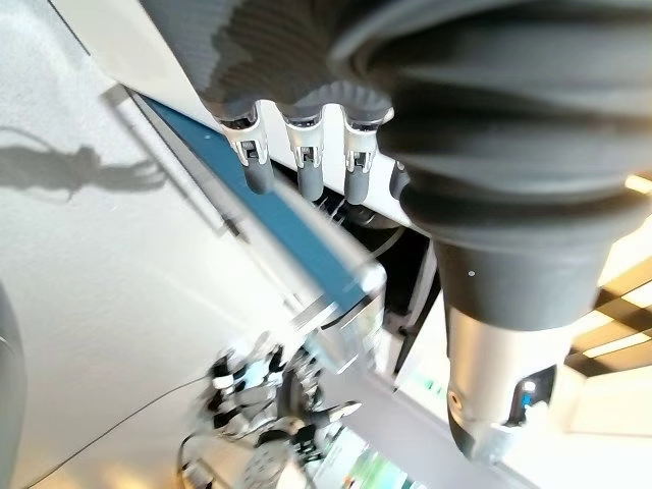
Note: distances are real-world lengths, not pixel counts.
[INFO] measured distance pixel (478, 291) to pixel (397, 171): 7.1 centimetres
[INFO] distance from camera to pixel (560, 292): 6.5 centimetres
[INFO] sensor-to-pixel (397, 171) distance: 12.6 centimetres
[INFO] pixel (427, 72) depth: 5.3 centimetres
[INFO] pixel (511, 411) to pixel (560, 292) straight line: 3.8 centimetres
